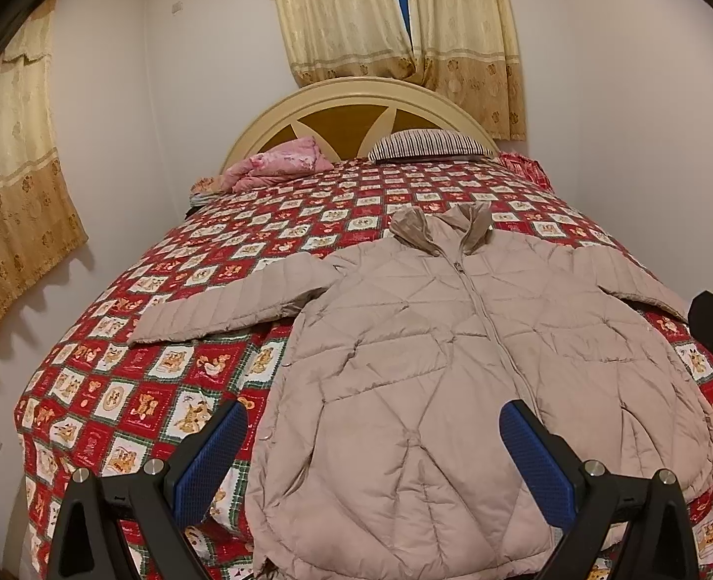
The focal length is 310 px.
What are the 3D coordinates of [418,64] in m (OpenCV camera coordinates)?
(0.336, -1.316, 1.364)

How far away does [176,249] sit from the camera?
2.866ft

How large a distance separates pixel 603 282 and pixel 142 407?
2.237ft

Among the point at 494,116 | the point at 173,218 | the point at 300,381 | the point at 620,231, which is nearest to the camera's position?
the point at 300,381

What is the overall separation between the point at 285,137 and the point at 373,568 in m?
1.978

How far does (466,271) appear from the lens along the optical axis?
0.374 metres

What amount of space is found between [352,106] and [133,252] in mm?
1638

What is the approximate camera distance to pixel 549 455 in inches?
2.33

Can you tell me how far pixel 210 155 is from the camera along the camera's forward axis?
5.883 ft

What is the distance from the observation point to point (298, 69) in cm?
145.2

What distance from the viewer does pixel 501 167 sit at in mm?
1317

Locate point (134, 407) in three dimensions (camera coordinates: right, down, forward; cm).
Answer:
(-32.2, 16.0, 32.0)

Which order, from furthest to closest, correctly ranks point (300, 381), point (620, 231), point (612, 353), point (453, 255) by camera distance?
point (620, 231), point (453, 255), point (300, 381), point (612, 353)

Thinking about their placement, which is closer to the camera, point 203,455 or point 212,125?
point 203,455

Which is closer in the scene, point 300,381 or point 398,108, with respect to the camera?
point 300,381

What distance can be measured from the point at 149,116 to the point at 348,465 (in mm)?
2404

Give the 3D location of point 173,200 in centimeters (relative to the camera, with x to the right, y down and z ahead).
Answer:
(-141.0, -70.6, 194.0)

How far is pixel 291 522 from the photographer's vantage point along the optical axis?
17.7 cm

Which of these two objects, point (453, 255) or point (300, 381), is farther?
point (453, 255)

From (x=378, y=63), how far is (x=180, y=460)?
1957 millimetres

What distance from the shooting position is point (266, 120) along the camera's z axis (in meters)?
1.634

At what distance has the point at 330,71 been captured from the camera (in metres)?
1.492

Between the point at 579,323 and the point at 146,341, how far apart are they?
63.8 centimetres
